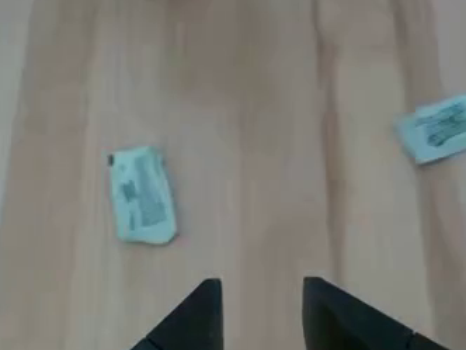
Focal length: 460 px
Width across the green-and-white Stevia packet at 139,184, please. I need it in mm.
34 millimetres.
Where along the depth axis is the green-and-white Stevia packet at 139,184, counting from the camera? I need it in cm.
25.7 centimetres.
